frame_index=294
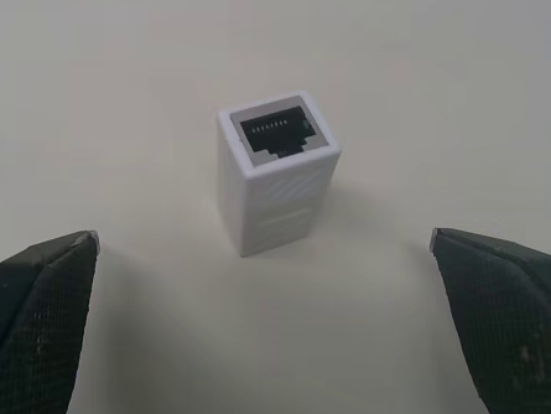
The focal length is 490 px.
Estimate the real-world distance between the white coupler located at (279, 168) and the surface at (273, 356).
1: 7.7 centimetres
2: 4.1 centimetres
2

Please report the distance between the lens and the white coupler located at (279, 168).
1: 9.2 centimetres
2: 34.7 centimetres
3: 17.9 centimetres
1

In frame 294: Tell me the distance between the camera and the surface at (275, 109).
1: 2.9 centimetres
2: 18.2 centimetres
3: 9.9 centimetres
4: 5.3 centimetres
3

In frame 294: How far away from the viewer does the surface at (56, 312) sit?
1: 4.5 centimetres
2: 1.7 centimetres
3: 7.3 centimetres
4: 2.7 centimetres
3

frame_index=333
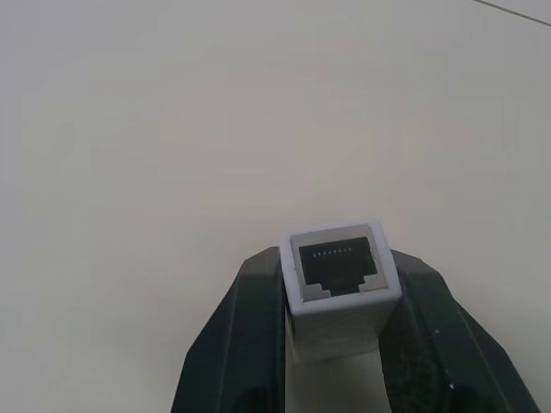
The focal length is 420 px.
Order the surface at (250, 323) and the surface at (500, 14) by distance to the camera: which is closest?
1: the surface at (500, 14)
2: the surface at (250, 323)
2

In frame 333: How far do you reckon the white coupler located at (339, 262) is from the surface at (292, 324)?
1.5 centimetres

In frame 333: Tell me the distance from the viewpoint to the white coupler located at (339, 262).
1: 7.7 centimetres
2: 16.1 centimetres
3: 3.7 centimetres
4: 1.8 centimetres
1

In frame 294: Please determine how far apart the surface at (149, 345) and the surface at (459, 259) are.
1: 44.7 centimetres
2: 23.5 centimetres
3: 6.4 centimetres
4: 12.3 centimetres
3

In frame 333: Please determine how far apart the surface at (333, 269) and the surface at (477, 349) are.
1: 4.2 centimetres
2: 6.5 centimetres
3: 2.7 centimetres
3

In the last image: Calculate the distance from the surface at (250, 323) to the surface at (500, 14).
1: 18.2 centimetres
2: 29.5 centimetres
1

